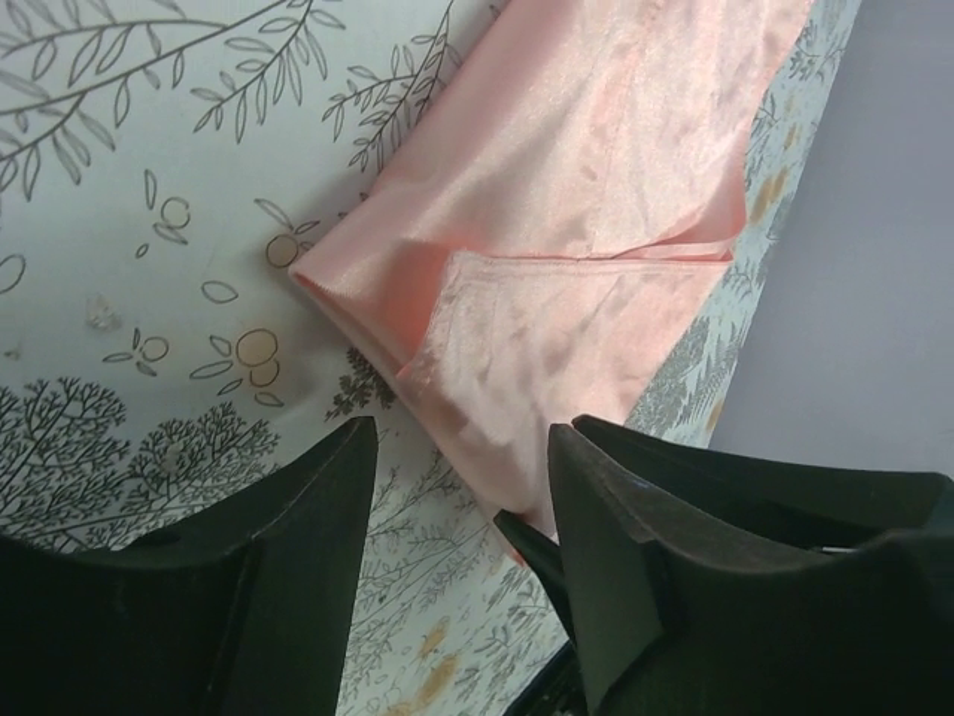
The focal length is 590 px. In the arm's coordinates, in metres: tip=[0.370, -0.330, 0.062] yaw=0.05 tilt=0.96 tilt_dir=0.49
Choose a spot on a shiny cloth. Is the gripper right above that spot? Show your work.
Shiny cloth: at (534, 249)
Going straight down, the gripper lands at: (352, 382)
Error right in the image ≈ 0.077 m
Error up in the image ≈ 0.022 m
Image right, in the arm's axes = (cos(yaw), sin(yaw)) = (cos(0.05), sin(0.05)) = (0.999, 0.050)
Image up, in the arm's axes = (-sin(yaw), cos(yaw)) = (-0.050, 0.999)
Move = error right * image right + error up * image up = 0.077 * (0.999, 0.050) + 0.022 * (-0.050, 0.999) = (0.076, 0.026) m
Goal = tip + move = (0.370, -0.330) + (0.076, 0.026) = (0.446, -0.304) m
Length of the move = sqrt(0.076^2 + 0.026^2) = 0.080 m
Lined up (within 0.02 m)? 0.080 >= 0.02, so no
